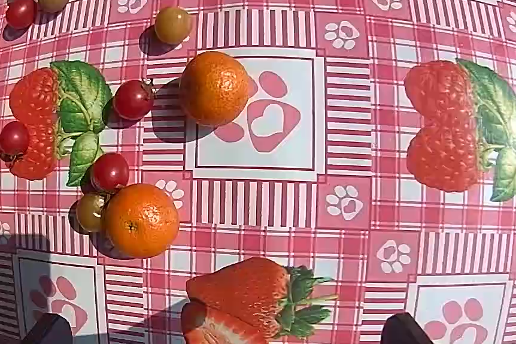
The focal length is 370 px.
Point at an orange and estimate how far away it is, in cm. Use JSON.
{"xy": [215, 85], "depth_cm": 16.3}
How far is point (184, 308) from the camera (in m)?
0.21
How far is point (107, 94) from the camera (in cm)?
20.9
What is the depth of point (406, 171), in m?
0.18
